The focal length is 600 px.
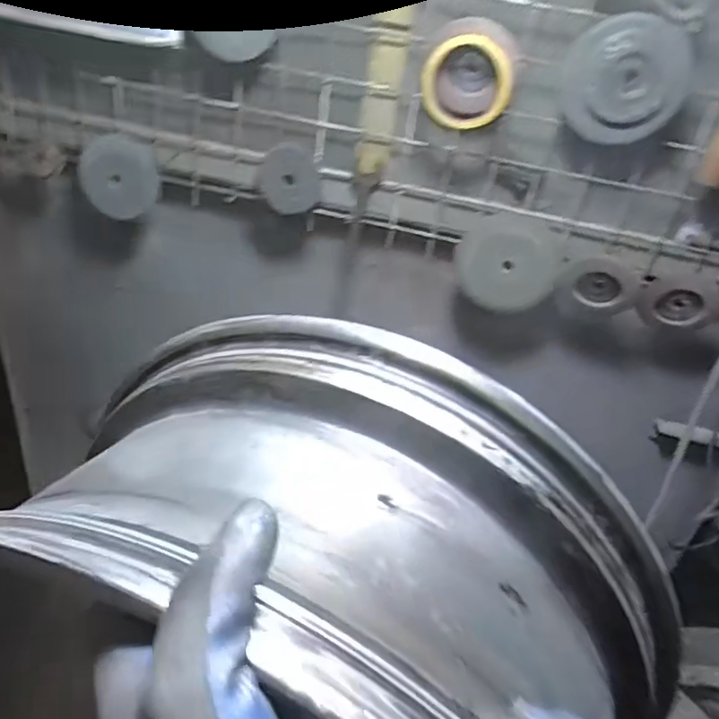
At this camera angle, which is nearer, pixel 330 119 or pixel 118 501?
pixel 118 501

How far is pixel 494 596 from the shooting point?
1.009 ft

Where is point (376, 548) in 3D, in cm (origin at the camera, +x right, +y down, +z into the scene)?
(0.8, 9.3, 29.4)

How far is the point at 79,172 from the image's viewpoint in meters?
0.775

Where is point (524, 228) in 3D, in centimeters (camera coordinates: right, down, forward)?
(19.6, -15.6, 71.2)

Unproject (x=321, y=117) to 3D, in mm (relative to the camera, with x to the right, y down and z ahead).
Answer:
(-45, -283, 700)

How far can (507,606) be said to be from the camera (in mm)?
308

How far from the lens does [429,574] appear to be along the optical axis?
0.294 m

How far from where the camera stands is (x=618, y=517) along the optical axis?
0.376m

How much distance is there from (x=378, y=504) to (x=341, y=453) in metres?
0.040

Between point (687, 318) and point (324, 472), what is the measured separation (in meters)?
0.580

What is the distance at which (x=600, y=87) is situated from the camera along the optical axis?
1.978 ft

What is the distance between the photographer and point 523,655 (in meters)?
0.293

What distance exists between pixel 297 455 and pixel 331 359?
78 millimetres

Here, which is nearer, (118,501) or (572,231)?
(118,501)

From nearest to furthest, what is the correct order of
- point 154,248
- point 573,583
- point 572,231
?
point 573,583, point 572,231, point 154,248

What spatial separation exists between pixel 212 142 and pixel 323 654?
2.163ft

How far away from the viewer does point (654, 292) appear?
28.21 inches

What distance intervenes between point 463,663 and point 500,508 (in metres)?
0.102

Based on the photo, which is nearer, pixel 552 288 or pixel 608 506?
pixel 608 506

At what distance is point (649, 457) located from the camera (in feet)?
2.805

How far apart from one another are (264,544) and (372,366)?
188 mm

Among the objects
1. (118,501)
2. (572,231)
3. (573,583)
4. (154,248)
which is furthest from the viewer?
(154,248)
